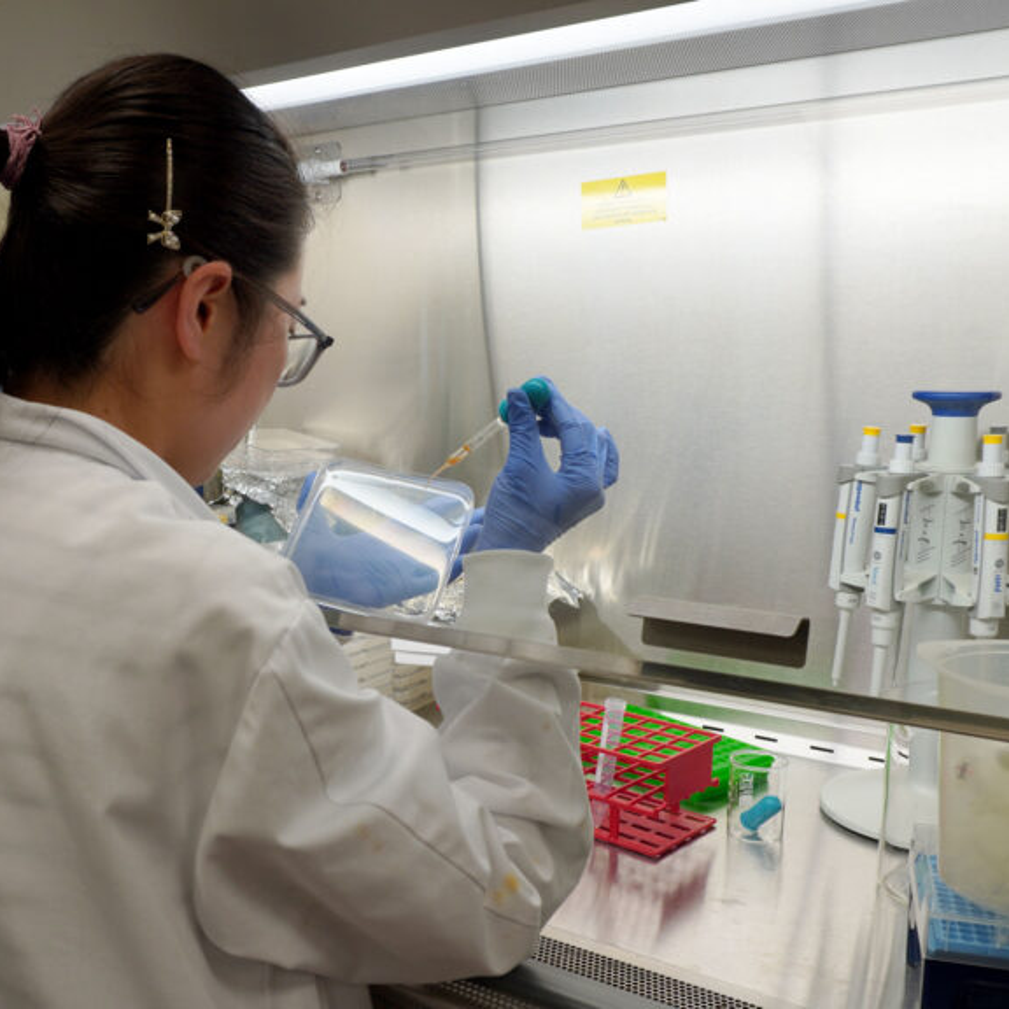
Q1. What is the true 3D distance from the blue nitrile glove at pixel (538, 486) to the blue plastic pipette tip box at pixel (1002, 934)?
A1. around 37.7 cm

Q2. What is the true 3D distance from the safety glasses at pixel (295, 342) to the plastic container lid at pixel (379, 536)?
A2. around 20.2 cm

Q3. What is the true 3D distance from the spot at (27, 155) to the spot at (333, 270)?
A3. around 50.3 cm

Q4. What is the true 3D distance from the spot at (67, 599) to the spot at (932, 91)?
A4. around 69.7 cm

Q5. Depth reading at the safety glasses?
A5. around 83.2 cm

